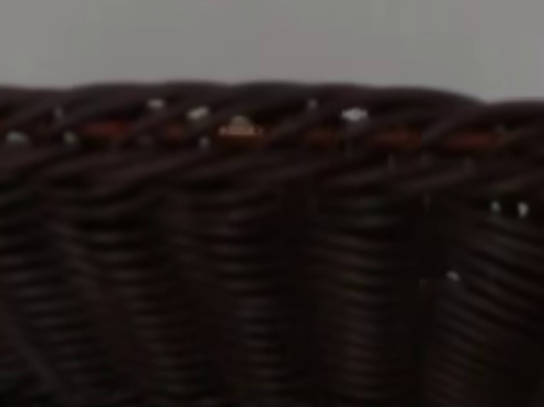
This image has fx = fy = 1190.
Quick check: how far is point column 38, row 16 from point column 497, row 54, in centimetres?
Answer:
13 cm
Which is closer: point column 477, row 12, point column 396, row 372?
Answer:
Point column 396, row 372
Can you measure point column 452, row 80 to point column 396, row 372, in centimetres?
Answer:
9 cm
